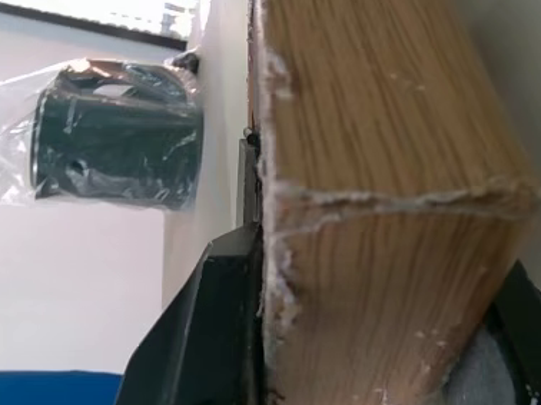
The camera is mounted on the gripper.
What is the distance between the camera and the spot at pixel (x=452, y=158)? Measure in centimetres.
6.0
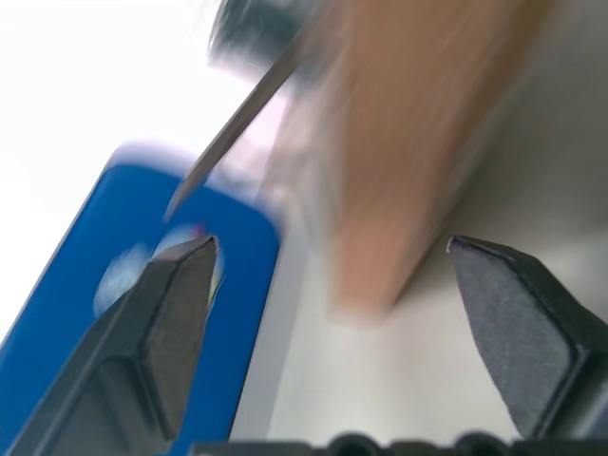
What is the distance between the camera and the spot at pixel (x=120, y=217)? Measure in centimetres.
25.0
